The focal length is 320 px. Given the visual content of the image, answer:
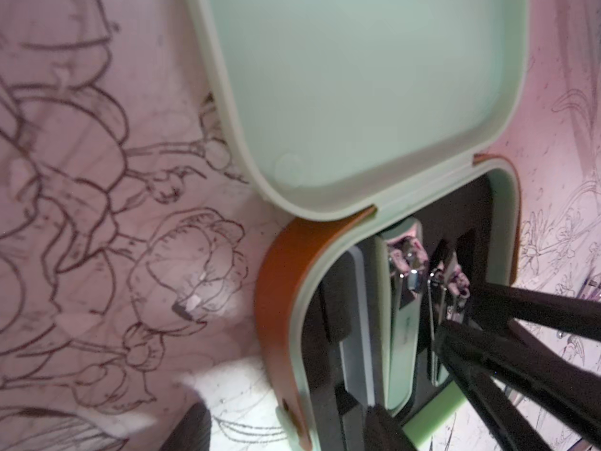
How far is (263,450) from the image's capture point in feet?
0.364

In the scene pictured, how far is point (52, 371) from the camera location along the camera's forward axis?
0.224 feet

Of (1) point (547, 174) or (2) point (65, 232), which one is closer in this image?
(2) point (65, 232)

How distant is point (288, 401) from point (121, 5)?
99 millimetres

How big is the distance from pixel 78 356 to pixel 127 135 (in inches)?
1.89

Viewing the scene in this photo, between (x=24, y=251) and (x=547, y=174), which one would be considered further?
(x=547, y=174)

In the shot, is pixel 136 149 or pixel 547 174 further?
pixel 547 174

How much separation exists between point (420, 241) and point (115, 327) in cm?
9.0

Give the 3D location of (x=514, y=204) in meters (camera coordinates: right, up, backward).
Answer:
(0.080, 0.007, -0.123)

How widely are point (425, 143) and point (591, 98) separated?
0.531 ft

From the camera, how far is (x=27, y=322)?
6.4 centimetres

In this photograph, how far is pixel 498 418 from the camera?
10.6cm

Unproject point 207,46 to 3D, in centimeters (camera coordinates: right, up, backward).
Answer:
(-1.9, 3.4, -6.6)

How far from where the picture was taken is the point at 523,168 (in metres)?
0.166

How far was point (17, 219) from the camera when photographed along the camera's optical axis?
0.059 metres

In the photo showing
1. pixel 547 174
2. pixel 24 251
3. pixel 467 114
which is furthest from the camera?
pixel 547 174

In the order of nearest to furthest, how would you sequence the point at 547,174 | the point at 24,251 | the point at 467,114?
the point at 24,251 → the point at 467,114 → the point at 547,174

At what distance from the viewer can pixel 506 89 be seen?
11.2 cm

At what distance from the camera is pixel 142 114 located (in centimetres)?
6.7

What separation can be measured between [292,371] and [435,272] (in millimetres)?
65

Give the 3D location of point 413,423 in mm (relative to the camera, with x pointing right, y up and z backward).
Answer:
(50, -83, -142)

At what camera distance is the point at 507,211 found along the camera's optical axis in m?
0.127

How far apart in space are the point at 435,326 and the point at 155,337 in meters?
0.102
